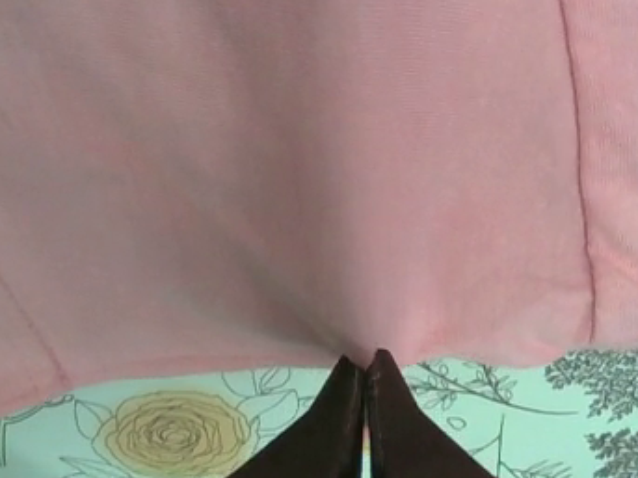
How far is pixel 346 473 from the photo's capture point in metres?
0.084

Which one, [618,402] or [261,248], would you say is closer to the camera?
[261,248]

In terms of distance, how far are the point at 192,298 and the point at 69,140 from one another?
4.2cm

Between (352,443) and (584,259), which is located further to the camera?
(584,259)

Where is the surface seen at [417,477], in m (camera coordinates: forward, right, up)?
(0.081, 0.011, -0.027)

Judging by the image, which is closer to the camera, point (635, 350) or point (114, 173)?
point (114, 173)

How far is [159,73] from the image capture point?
5.19 inches

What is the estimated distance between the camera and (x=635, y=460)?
22.3cm

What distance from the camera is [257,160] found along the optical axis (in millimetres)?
142

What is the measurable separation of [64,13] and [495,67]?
0.075 m

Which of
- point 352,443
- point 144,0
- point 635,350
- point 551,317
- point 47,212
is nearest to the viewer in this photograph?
point 352,443

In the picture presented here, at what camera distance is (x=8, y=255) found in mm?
151

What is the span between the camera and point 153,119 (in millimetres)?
137

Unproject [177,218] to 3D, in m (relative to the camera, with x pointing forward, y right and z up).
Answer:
(0.149, -0.028, 0.004)

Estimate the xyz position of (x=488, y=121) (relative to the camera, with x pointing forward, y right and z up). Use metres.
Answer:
(0.140, 0.033, 0.023)

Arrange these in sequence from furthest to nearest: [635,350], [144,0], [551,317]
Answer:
[635,350] → [551,317] → [144,0]

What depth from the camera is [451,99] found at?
0.445 ft

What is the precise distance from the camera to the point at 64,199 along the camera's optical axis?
0.474 ft

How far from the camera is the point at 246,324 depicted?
16.4cm

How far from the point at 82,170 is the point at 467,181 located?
0.075m

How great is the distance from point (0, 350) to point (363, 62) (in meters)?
0.101

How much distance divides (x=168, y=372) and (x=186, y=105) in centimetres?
6.8
